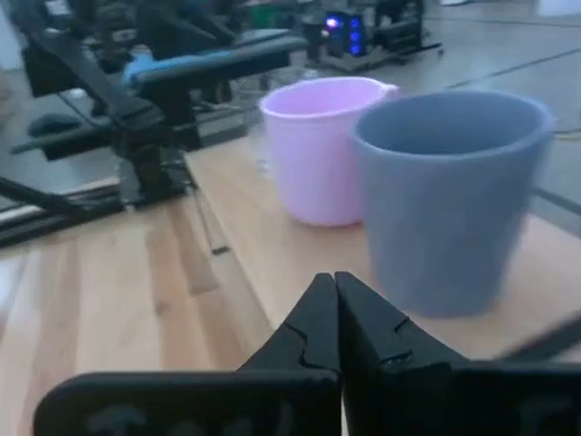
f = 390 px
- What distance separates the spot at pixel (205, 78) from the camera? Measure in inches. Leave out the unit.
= 41.8
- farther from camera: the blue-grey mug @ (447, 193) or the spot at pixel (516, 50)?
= spot at pixel (516, 50)
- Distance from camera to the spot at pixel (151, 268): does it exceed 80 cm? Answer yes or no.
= No.
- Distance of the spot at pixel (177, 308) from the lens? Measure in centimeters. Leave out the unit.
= 46.4
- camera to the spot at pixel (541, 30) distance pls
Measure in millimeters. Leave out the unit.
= 4558
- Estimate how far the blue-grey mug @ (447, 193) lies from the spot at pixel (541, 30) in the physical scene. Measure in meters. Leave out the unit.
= 5.678
